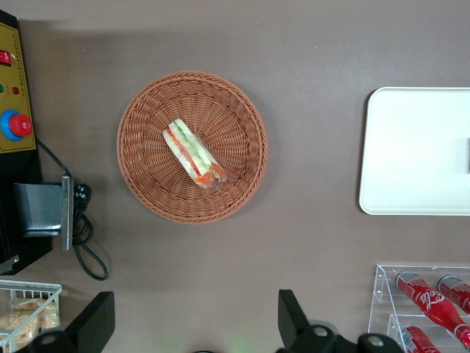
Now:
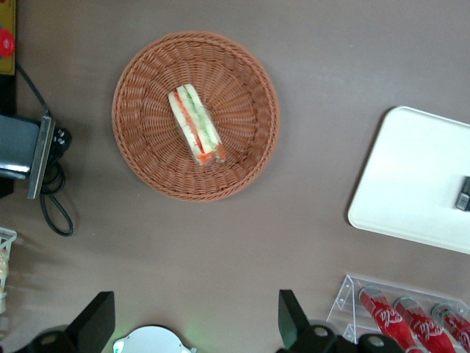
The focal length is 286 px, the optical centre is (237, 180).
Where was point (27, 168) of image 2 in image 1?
[59, 225]
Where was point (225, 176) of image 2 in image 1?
[231, 193]
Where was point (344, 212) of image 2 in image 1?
[356, 202]
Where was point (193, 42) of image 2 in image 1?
[172, 82]
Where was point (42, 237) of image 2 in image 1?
[84, 286]
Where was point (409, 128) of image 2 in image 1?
[396, 106]
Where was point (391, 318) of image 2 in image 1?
[432, 298]
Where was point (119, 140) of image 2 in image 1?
[129, 182]
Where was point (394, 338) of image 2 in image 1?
[440, 319]
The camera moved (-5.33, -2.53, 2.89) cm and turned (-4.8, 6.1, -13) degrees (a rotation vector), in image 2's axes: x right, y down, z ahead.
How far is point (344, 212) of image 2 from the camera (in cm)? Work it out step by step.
In image 1: (356, 202)
Lens distortion: small
Without the rotation = (356, 202) rotated by (4.8, -6.1, 13) degrees = (316, 200)
Parallax in x = 316 - 344 = -28 px
Pixels from centre = 316 - 237 = 79 px
Depth = (focal length · move right - pixels from centre · move ahead) / parallax = (286 · (-5.33) - 79 · 2.89) / (-28) = (-1524.38 - 228.31) / (-28) = -1752.69 / (-28) = 62.6 cm
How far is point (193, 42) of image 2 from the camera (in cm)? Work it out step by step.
In image 1: (172, 82)
Lens distortion: small
Without the rotation = (172, 82) rotated by (4.8, -6.1, 13) degrees = (165, 35)
Parallax in x = 165 - 193 = -28 px
Pixels from centre = 165 - 237 = -72 px
Depth = (focal length · move right - pixels from centre · move ahead) / parallax = (286 · (-5.33) - (-72) · 2.89) / (-28) = (-1524.38 - (-208.08)) / (-28) = -1316.3 / (-28) = 47.0 cm
